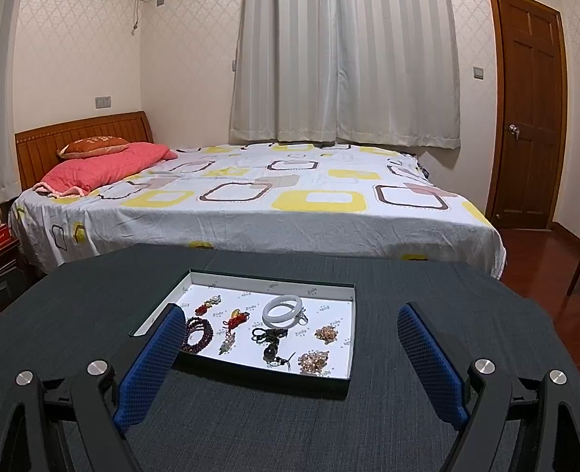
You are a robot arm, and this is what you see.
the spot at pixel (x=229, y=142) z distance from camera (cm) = 215.8
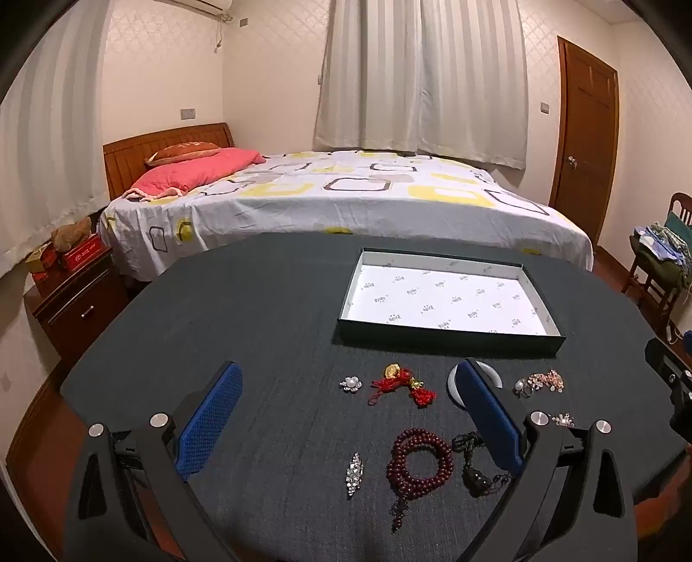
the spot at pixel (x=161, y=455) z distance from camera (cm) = 4.9
